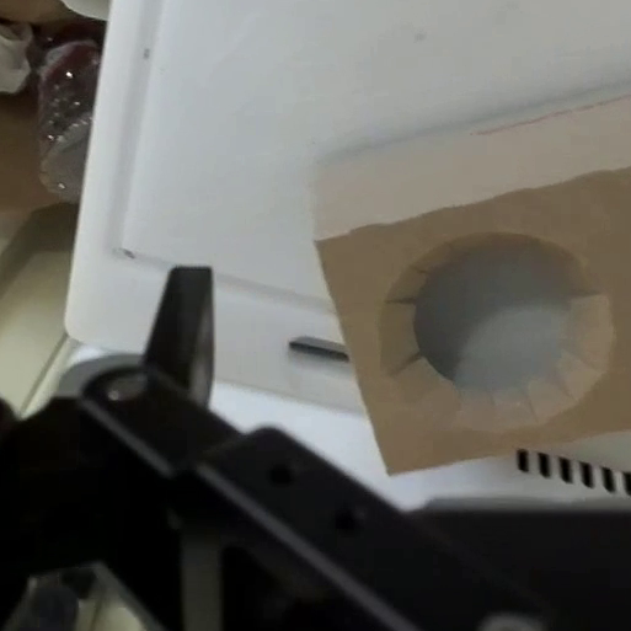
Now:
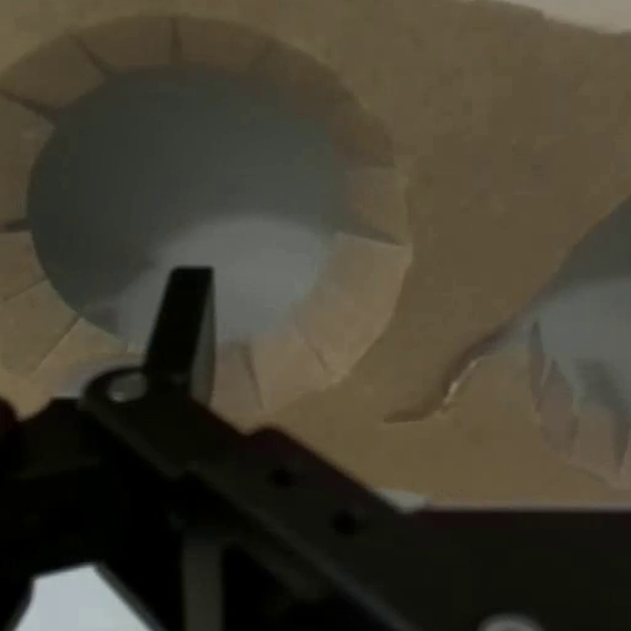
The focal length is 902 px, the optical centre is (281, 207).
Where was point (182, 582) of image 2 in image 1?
on the gripper
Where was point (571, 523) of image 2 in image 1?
on the gripper
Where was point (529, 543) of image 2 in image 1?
on the gripper
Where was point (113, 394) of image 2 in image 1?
on the gripper
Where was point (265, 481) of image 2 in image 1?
on the gripper
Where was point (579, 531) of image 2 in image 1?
on the gripper
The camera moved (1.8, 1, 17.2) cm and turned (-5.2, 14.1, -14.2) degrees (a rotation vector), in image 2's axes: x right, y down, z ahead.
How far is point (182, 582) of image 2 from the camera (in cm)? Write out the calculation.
In image 1: it moves with the camera, so can't triangulate
Depth by eye ~ 10.1 cm
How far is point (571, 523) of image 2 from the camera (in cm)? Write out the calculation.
In image 1: it moves with the camera, so can't triangulate
Depth by eye ~ 9.4 cm
